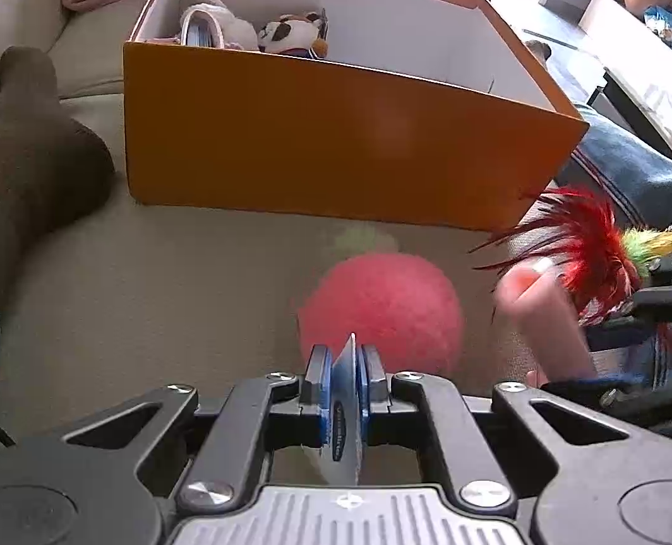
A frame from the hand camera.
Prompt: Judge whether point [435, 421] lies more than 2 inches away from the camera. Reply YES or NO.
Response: YES

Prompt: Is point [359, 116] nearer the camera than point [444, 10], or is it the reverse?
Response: point [359, 116]

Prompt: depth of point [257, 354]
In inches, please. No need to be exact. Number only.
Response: 10

